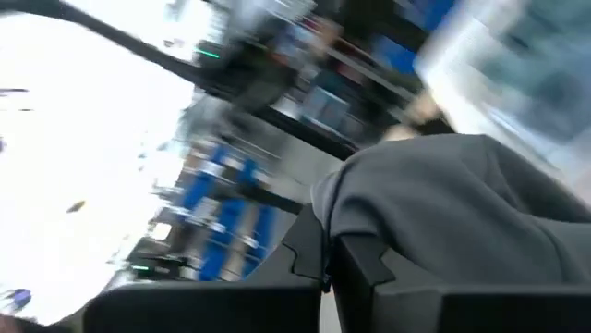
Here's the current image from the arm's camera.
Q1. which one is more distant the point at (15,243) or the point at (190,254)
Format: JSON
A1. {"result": "point at (190,254)"}

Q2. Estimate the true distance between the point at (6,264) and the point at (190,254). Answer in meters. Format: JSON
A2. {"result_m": 1.65}

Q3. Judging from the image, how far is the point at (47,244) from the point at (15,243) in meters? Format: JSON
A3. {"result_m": 0.23}

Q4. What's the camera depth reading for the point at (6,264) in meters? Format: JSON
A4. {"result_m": 2.69}

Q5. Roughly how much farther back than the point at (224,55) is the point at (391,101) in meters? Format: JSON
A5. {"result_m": 2.29}

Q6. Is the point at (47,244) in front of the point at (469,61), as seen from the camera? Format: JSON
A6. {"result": false}

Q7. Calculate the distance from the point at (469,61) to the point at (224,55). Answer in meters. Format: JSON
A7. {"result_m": 0.40}

